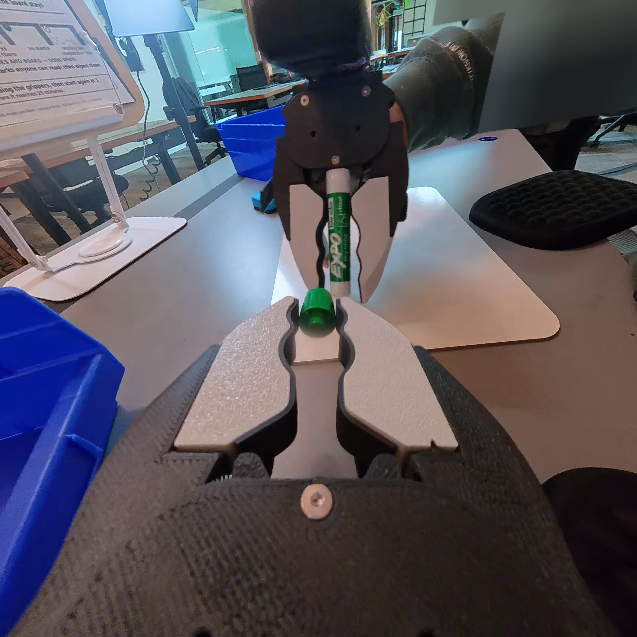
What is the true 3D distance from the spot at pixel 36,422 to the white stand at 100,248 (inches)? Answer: Close to 11.8 in.
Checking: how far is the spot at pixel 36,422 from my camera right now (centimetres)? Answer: Estimated at 19.2 cm.
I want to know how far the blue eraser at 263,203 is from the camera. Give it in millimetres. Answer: It's roughly 426 mm from the lens.
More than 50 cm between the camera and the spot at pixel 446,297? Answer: no
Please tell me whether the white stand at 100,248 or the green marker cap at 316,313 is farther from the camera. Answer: The white stand.
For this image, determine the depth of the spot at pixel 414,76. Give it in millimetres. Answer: About 214 mm from the camera.
